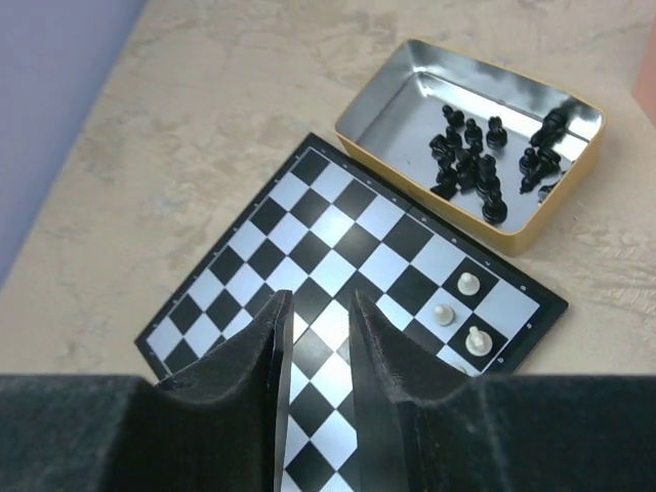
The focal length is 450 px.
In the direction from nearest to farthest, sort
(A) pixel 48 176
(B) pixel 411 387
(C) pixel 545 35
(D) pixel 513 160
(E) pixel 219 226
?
(B) pixel 411 387
(D) pixel 513 160
(C) pixel 545 35
(E) pixel 219 226
(A) pixel 48 176

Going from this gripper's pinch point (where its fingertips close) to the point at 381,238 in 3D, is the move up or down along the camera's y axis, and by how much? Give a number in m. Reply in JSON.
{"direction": "up", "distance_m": 0.024}

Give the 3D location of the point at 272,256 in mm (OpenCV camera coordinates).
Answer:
(-52, 10, 418)

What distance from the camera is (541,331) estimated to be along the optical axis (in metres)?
0.310

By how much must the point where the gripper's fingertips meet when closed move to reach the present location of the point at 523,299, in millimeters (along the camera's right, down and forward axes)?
(144, 21, 172)

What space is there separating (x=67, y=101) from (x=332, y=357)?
571 mm

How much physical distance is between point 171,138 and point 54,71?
23.6 centimetres

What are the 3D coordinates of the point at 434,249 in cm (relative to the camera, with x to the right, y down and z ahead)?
(8.6, 0.3, 36.0)

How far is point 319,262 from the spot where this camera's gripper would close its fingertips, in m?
0.248

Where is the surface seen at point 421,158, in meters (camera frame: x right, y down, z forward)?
(0.085, -0.080, 0.408)

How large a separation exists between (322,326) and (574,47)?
0.328 m

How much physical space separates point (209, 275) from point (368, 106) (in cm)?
22.4

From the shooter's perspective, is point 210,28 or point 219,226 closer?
point 219,226

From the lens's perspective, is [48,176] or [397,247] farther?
[48,176]

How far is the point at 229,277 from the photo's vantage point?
43.0 centimetres

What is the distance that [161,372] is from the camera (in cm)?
42.4

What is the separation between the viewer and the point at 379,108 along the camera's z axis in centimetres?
43.5

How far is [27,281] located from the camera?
1.896 feet

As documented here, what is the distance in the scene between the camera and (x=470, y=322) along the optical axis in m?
0.330

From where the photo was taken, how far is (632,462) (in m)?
0.030

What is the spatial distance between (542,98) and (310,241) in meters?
0.226

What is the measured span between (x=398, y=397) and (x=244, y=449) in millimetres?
23

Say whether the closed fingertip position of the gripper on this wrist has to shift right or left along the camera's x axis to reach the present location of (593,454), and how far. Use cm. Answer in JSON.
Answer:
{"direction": "right", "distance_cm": 2.1}

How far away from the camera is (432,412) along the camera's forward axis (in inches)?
1.68

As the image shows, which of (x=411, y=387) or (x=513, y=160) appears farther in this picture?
(x=513, y=160)

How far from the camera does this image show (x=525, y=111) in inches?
14.96

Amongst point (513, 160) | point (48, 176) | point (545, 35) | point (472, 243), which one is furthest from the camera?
point (48, 176)
